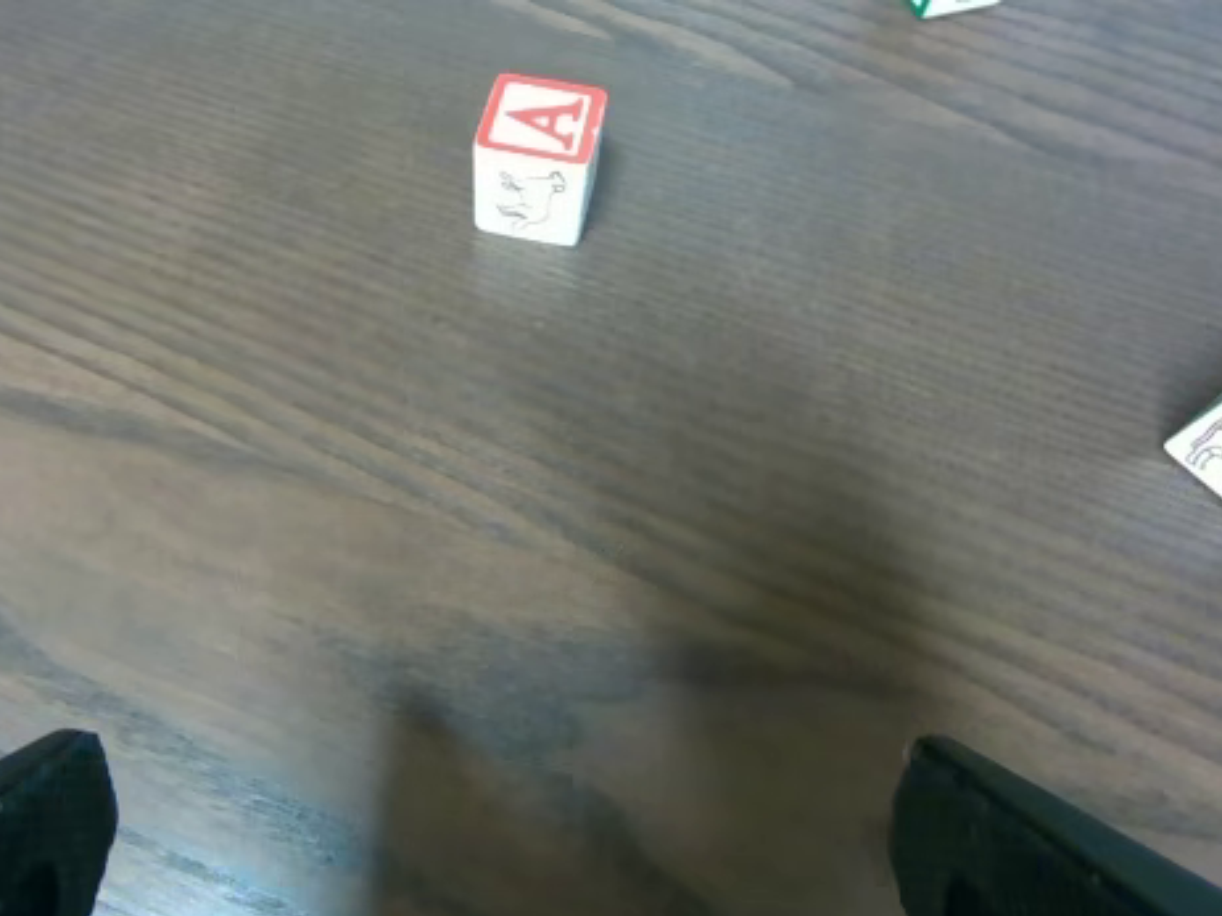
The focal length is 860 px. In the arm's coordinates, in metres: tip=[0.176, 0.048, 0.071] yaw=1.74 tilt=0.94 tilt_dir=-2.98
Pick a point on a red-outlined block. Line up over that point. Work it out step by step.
Red-outlined block: at (545, 114)
Spot straight below the gripper: (482, 844)
Error right in the image ≈ 0.012 m
Error up in the image ≈ 0.173 m
Image right, in the arm's axes = (cos(yaw), sin(yaw)) = (cos(1.74), sin(1.74)) = (-0.168, 0.986)
Image up, in the arm's axes = (-sin(yaw), cos(yaw)) = (-0.986, -0.168)
Move = error right · image right + error up · image up = 0.012 · (-0.168, 0.986) + 0.173 · (-0.986, -0.168) = (-0.173, -0.017) m
Target = tip + move = (0.176, 0.048) + (-0.173, -0.017) = (0.003, 0.031) m
Length of the move = √((-0.173)² + (-0.017)²) = 0.174 m
Lined up before moving (within 0.02 m)? 0.174 ≥ 0.02, so no
